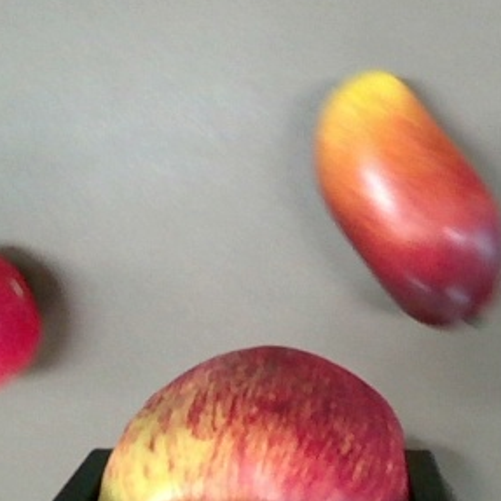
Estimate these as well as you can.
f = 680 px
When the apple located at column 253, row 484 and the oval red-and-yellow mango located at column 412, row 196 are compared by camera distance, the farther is the oval red-and-yellow mango.
